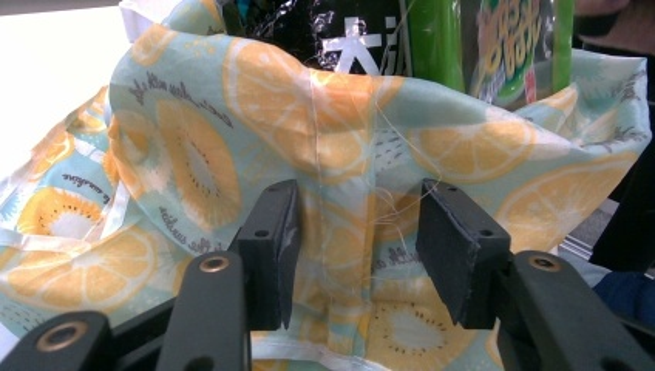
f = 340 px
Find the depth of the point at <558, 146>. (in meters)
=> about 0.089 m
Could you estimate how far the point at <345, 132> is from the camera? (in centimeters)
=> about 8.5 cm
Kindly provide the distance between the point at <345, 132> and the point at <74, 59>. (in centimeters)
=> about 35.1 cm
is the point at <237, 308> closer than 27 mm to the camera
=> nope
